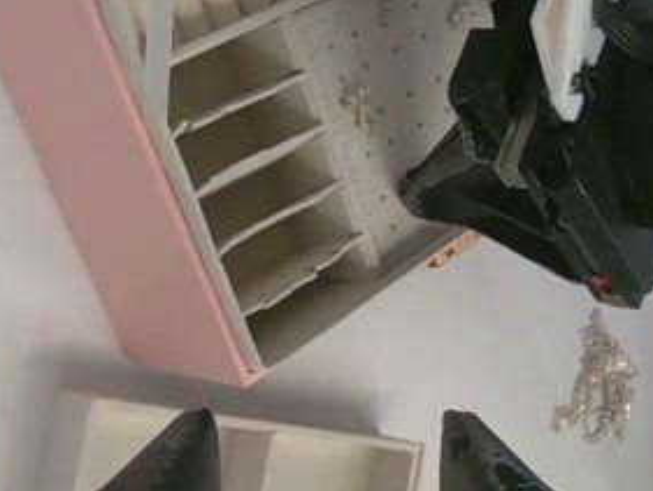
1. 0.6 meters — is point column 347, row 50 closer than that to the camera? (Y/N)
Y.
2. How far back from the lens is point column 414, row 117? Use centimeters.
Roughly 37.5 centimeters.
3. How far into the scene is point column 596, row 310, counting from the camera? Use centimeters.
It's roughly 57.5 centimeters from the lens.
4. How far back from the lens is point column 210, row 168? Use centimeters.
Depth: 32.1 centimeters.
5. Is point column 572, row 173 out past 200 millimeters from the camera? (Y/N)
Y.
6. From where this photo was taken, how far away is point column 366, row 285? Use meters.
Its depth is about 0.356 meters.
